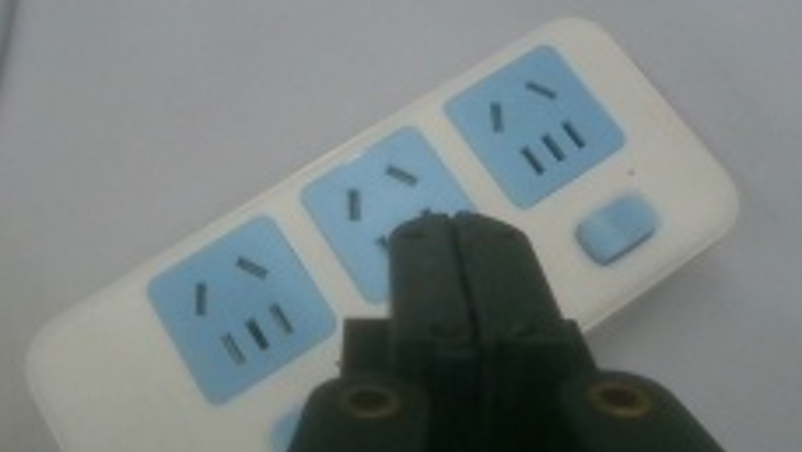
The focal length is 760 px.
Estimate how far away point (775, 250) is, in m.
0.209
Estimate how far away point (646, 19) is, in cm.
23.1
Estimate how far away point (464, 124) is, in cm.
18.9
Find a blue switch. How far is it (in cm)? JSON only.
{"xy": [618, 226], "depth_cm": 18.0}
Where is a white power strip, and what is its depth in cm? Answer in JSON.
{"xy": [548, 145], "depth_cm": 18.7}
